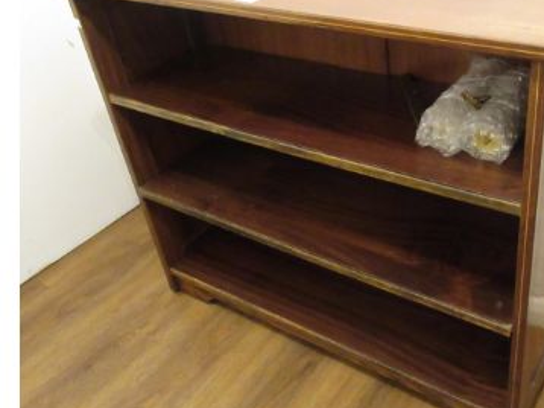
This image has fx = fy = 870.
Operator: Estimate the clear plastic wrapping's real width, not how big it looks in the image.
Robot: Approx. 0.15 metres.
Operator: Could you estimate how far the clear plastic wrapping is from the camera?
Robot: Approx. 1.50 metres.
